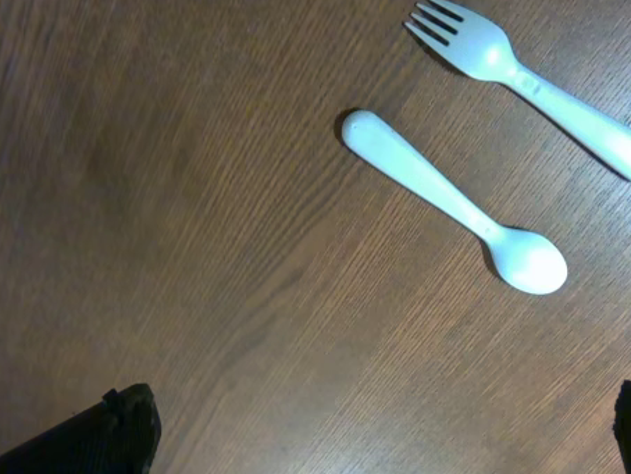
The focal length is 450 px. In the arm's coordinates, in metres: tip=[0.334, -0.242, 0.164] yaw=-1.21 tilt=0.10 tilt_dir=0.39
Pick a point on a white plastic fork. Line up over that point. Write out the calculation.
White plastic fork: at (533, 79)
Spot straight below the gripper: (378, 206)
Gap right in the picture: about 0.078 m
Gap up in the picture: about 0.069 m
Picture right, in the arm's axes = (cos(yaw), sin(yaw)) = (cos(-1.21), sin(-1.21)) = (0.353, -0.936)
Picture up, in the arm's axes = (-sin(yaw), cos(yaw)) = (0.936, 0.353)
Move = gap right * picture right + gap up * picture up = 0.078 * (0.353, -0.936) + 0.069 * (0.936, 0.353) = (0.092, -0.049) m
Goal = tip + move = (0.334, -0.242) + (0.092, -0.049) = (0.426, -0.291) m
Length of the move = sqrt(0.092^2 + (-0.049)^2) = 0.104 m
Lined up before the move (within 0.02 m)? 0.104 >= 0.02, so no
